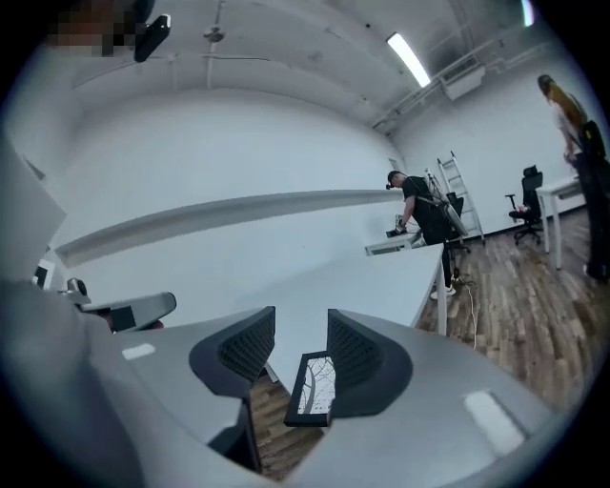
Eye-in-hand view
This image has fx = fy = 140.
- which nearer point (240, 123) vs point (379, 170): point (240, 123)
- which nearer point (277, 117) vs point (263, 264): point (263, 264)
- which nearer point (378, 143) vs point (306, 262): point (306, 262)
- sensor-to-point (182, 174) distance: 0.9 meters
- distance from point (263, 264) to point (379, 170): 2.4 meters
